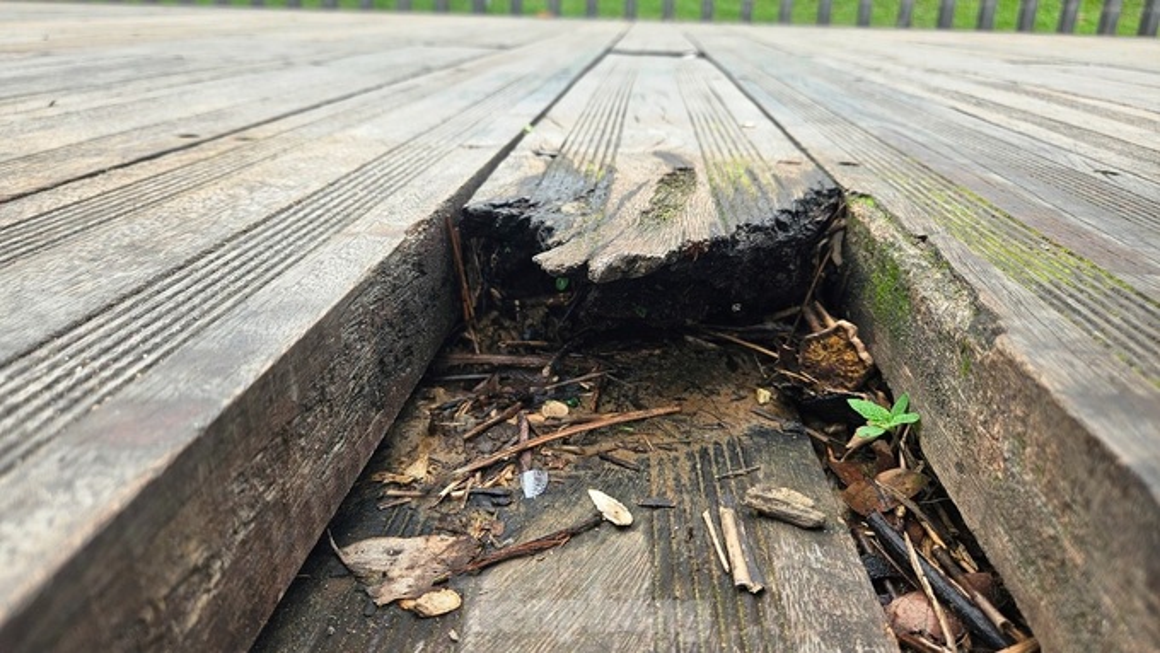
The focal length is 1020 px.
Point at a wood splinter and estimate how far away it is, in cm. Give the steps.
Pixel: (739, 553)
Endpoints: (722, 507), (753, 592)
Size in the image = sqrt((753 - 722)**2 + (592 - 507)**2) = 90 px
Actual size ~ 2.1 cm
Distance from the camera = focal length * actual size / size in the image = 1020 * 2.1 / 90 = 23.8 cm
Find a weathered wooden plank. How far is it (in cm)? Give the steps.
Pixel: (659, 196)
Endpoints: (488, 179), (823, 217)
Size in the image = sqrt((823 - 488)**2 + (217 - 179)**2) = 337 px
Actual size ~ 11.5 cm
Distance from the camera = focal length * actual size / size in the image = 1020 * 11.5 / 337 = 34.8 cm
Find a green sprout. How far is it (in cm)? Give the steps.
Pixel: (882, 416)
Endpoints: (858, 427), (916, 413)
Size in the image = sqrt((916 - 858)**2 + (427 - 413)**2) = 60 px
Actual size ~ 1.6 cm
Distance from the camera = focal length * actual size / size in the image = 1020 * 1.6 / 60 = 27.2 cm
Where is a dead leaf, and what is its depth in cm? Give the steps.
Pixel: (405, 563)
Endpoints: (350, 570), (475, 553)
Size in the image = sqrt((475 - 350)**2 + (570 - 553)**2) = 126 px
Actual size ~ 3.0 cm
Distance from the camera = focal length * actual size / size in the image = 1020 * 3.0 / 126 = 24.3 cm
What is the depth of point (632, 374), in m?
0.33
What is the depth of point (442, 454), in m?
0.29
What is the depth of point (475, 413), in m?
0.31
